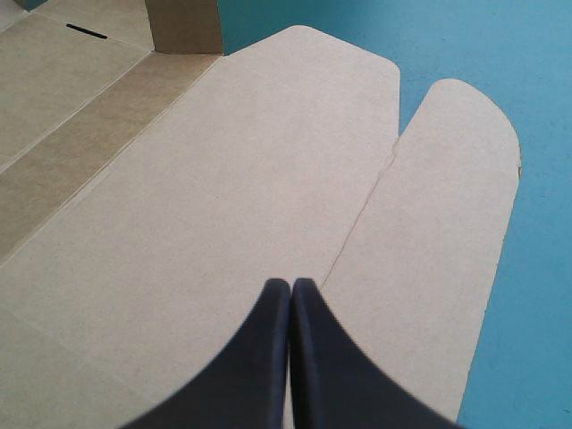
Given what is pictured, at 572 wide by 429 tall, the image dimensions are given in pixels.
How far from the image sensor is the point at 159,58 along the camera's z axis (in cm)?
45.7

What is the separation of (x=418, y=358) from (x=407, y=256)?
0.230ft

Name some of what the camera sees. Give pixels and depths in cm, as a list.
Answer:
- lid (223, 179): 35.3 cm

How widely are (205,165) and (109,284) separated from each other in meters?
0.119

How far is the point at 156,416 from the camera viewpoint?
6.1cm

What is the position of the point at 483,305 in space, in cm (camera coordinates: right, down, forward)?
(12.9, 7.2, 28.8)

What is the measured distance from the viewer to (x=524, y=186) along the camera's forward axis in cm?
35.2

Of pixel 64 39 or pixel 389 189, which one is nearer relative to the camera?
pixel 389 189

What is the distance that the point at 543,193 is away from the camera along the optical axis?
34.7cm

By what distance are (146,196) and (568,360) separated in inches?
11.94

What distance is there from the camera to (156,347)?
0.881ft

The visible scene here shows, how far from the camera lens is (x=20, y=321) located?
0.278 meters

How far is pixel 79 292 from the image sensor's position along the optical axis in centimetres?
29.0

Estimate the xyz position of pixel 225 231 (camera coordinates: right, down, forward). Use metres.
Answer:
(-0.043, 0.027, 0.322)

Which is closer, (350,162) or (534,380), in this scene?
(534,380)

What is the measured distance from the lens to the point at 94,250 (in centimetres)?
31.1

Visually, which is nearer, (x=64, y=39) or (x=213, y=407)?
(x=213, y=407)

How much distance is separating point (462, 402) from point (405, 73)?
0.308 metres
